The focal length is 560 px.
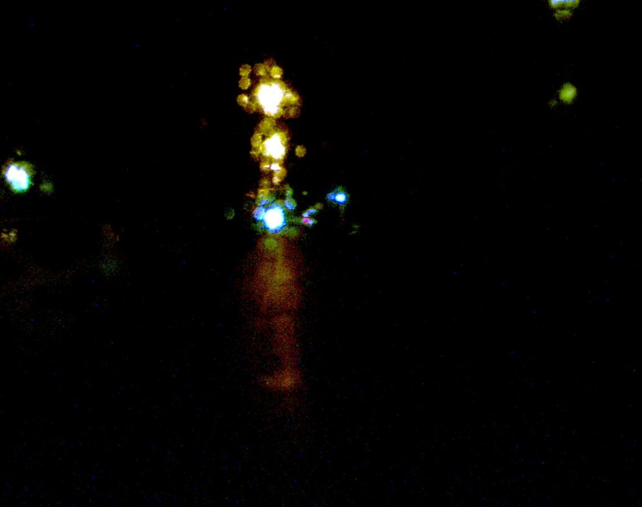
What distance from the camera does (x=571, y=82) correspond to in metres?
15.1

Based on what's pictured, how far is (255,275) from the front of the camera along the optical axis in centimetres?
1613

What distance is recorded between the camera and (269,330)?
8.35 m

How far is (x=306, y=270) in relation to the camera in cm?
1675

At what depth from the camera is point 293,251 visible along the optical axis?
25.5 m

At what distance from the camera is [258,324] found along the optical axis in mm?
8926

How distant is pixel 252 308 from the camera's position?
10453 mm

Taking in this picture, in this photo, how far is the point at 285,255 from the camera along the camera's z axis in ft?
76.7
